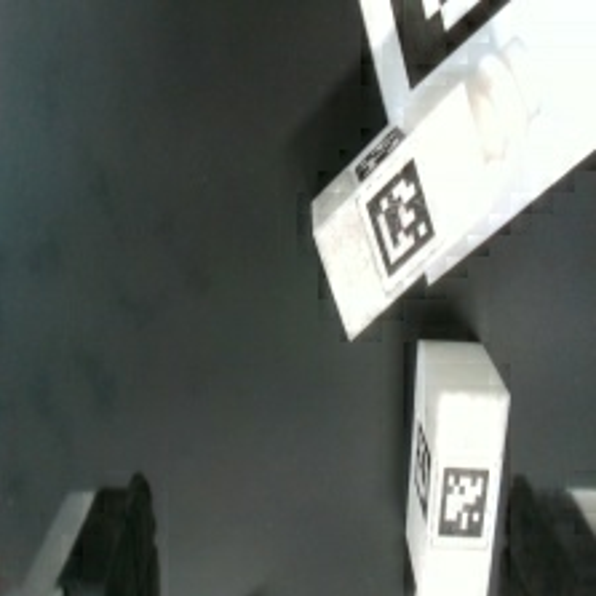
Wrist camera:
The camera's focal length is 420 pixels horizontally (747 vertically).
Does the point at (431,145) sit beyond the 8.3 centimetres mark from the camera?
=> Yes
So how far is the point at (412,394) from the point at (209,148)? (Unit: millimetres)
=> About 118 millimetres apart.
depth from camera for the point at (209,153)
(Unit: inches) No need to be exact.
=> Somewhere near 7 inches.
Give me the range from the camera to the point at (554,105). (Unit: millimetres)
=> Close to 182 millimetres.
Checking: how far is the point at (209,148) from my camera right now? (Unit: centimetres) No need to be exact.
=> Looks like 19 centimetres.
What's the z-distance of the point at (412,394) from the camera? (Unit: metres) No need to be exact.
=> Approximately 0.21 metres.
